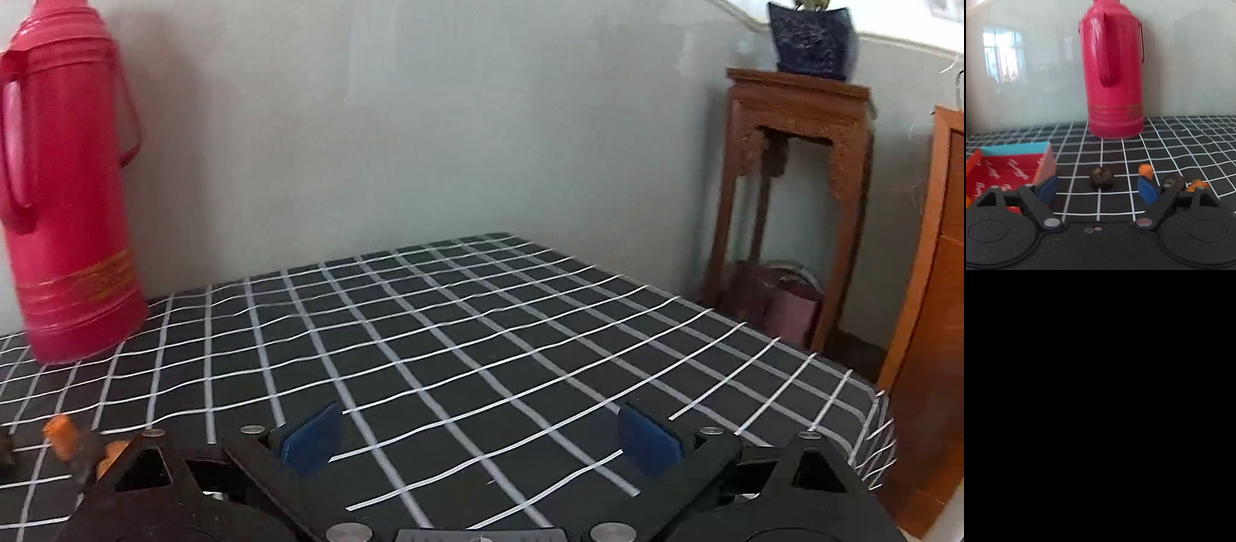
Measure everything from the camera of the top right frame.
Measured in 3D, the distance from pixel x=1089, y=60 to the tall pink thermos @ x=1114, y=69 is 2.3 inches.
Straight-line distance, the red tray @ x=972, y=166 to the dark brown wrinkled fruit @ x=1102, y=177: 9.7 inches.
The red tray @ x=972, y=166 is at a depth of 8.5 inches.
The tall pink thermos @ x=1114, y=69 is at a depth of 11.6 inches.
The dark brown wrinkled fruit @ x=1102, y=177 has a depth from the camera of 8.8 inches.
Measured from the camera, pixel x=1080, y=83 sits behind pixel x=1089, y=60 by 5.8 inches.
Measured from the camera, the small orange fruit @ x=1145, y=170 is 8.9 inches away.
